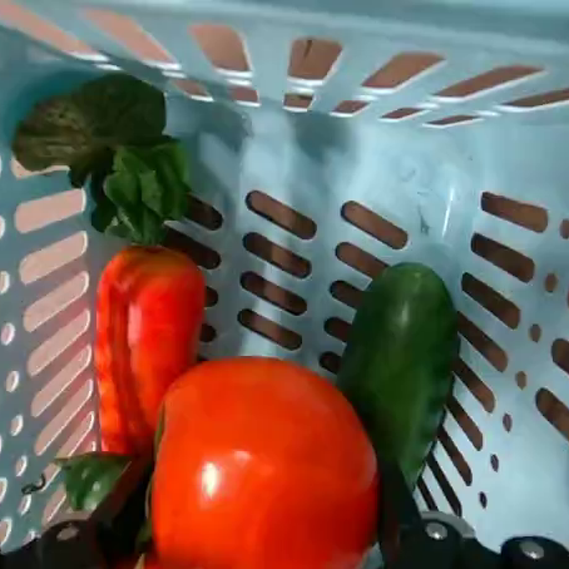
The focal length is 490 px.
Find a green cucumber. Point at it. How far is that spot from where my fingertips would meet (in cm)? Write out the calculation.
Where the fingertips would meet: pixel (267, 473), depth ≈ 15.6 cm
Green cucumber: pixel (397, 356), depth ≈ 19.3 cm
Forward = object depth − fingertip depth = 19.3 − 15.6 = 3.7 cm
Right of the fingertips ≈ 5.0 cm
Down from the fingertips ≈ -3.3 cm
Total distance = √(forward² + right² + down²) = √(3.7² + 5.0² + (-3.3)²) = 7.0 cm
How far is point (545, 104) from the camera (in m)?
0.112
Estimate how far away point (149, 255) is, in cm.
18.8
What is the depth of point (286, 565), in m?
0.111
